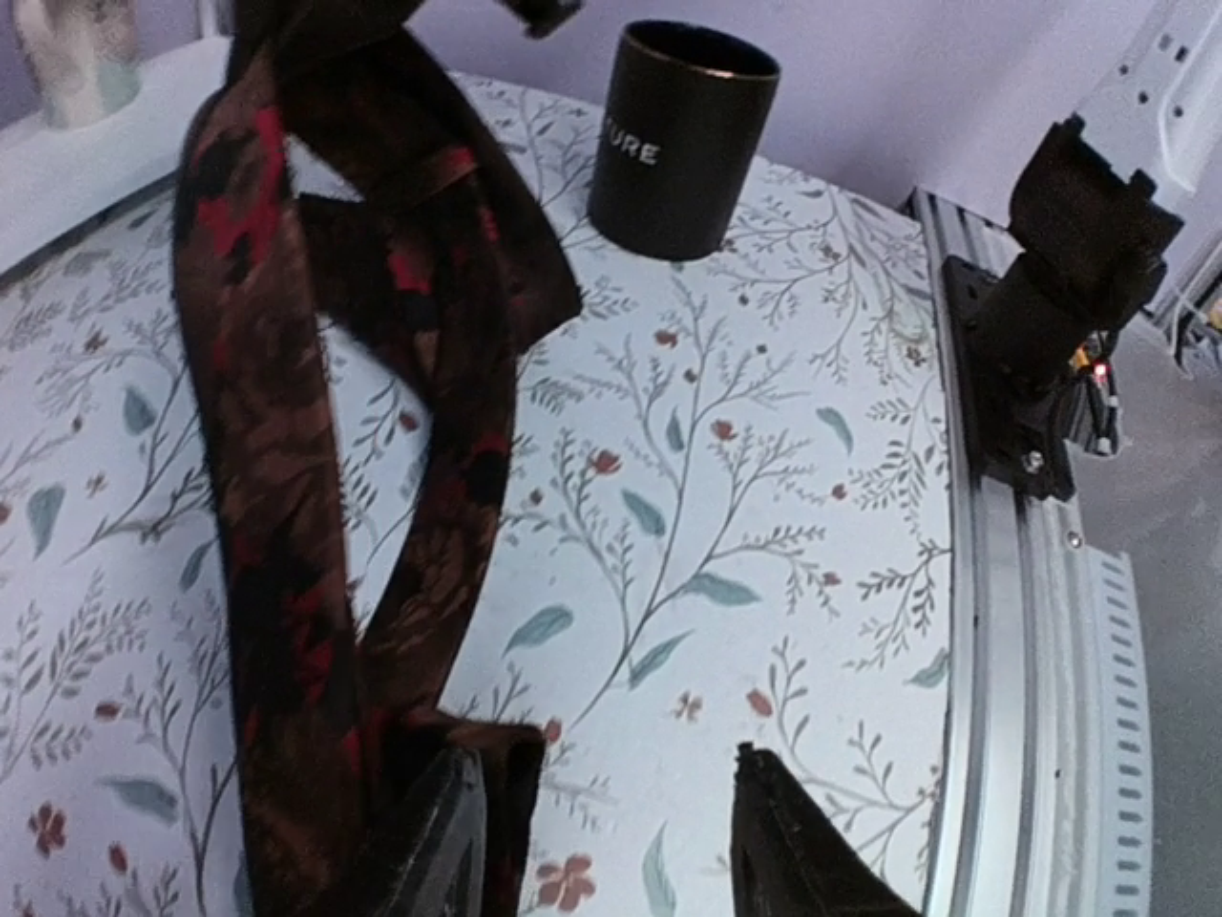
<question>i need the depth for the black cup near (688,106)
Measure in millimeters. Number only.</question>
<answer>268</answer>
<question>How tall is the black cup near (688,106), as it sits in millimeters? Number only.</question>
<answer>112</answer>
